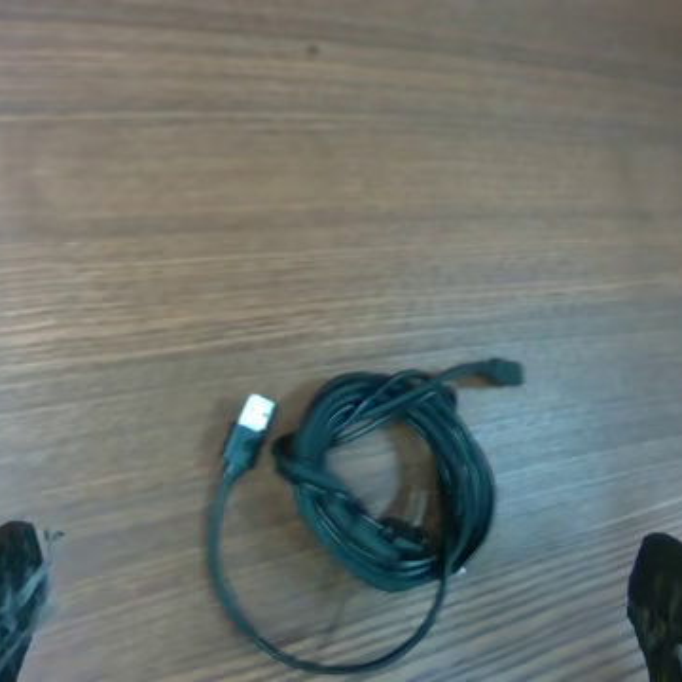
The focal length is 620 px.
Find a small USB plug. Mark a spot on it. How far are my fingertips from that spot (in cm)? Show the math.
Where the fingertips would meet: pixel (339, 560), depth ≈ 9.5 cm
Small USB plug: pixel (241, 448), depth ≈ 24.8 cm
Forward = object depth − fingertip depth = 24.8 − 9.5 = 15.3 cm
Right of the fingertips ≈ -4.1 cm
Down from the fingertips ≈ 0.9 cm
Distance = √(forward² + right² + down²) = √(15.3² + (-4.1)² + 0.9²) = 15.9 cm
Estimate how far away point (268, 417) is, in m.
0.256
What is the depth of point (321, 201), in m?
0.297
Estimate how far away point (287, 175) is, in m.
0.293
